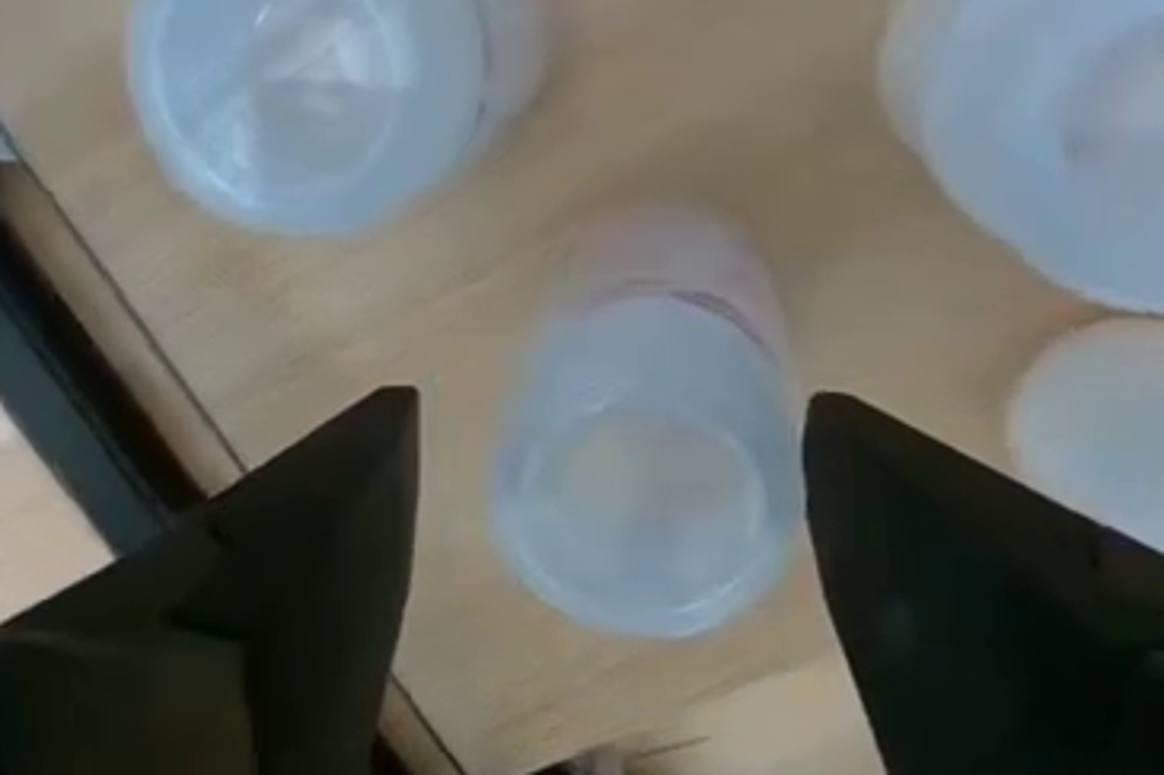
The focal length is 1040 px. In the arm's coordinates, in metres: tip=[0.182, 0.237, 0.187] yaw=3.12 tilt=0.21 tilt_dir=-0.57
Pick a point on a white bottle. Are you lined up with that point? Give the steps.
White bottle: pixel (1146, 78)
Spot straight below the gripper: (618, 445)
Gap right in the image ≈ 0.044 m
Gap up in the image ≈ 0.039 m
Image right, in the arm's axes = (cos(yaw), sin(yaw)) = (cos(3.12), sin(3.12)) = (-1.000, 0.022)
Image up, in the arm's axes = (-sin(yaw), cos(yaw)) = (-0.022, -1.000)
Move = gap right × image right + gap up × image up = 0.044 × (-1.000, 0.022) + 0.039 × (-0.022, -1.000) = (-0.045, -0.038) m
Target = tip + move = (0.182, 0.237) + (-0.045, -0.038) = (0.137, 0.199) m
Distance to move = √((-0.045)² + (-0.038)²) = 0.059 m
Lined up (within 0.02 m)? 0.059 ≥ 0.02, so no
